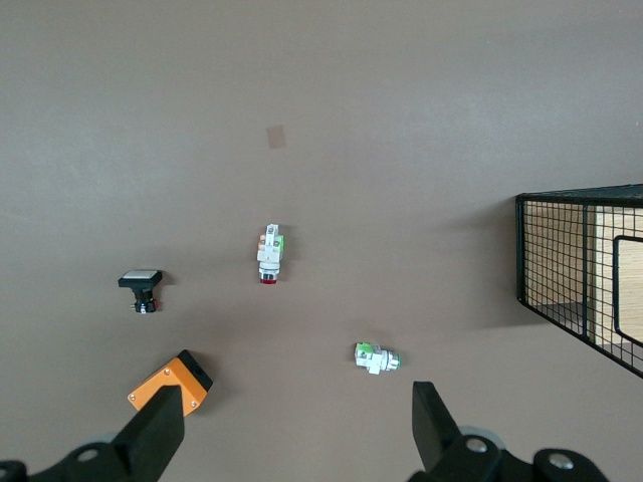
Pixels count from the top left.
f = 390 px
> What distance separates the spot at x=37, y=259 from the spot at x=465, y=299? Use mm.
approx. 642 mm
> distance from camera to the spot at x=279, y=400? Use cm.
approx. 60.5 cm
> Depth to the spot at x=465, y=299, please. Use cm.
approx. 57.2 cm
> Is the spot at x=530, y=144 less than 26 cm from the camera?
no
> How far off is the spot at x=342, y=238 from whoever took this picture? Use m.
approx. 0.564 m
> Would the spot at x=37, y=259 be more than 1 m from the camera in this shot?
no
